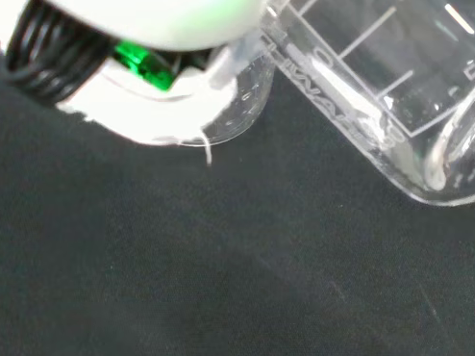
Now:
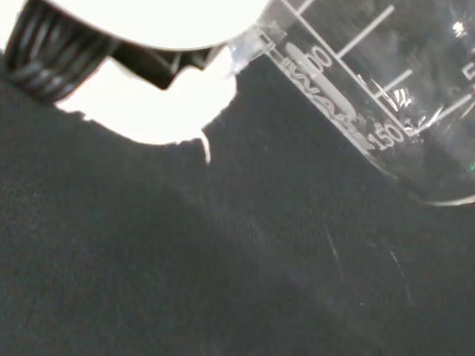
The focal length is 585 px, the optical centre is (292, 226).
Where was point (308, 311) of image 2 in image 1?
out of view
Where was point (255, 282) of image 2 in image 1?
[342, 349]
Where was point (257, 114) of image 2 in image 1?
[328, 176]
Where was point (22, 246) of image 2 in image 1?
[100, 318]
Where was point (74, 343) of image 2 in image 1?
out of view
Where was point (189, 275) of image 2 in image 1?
[268, 343]
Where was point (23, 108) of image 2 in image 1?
[103, 191]
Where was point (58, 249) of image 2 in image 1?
[133, 320]
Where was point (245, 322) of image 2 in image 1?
out of view
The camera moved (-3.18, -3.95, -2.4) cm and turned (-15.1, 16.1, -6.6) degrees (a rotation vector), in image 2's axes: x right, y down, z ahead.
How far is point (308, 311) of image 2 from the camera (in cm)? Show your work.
In image 1: out of view, so can't triangulate
Estimated depth ≈ 26.6 cm
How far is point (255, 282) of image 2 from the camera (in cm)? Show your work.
In image 1: (342, 349)
Lens distortion: small
With the camera's turn undone = (342, 349) rotated by (15.1, -16.1, 6.6) degrees = (170, 188)
Shift in y = 188 - 282 = -94 px
Pixels from centre = 188 - 226 = -38 px
Depth = (focal length * move down - pixels from centre * move ahead) / shift = (585 * (-3.95) - (-38) * (-2.4)) / (-94) = (-2310.75 - 91.2) / (-94) = -2401.95 / (-94) = 25.6 cm
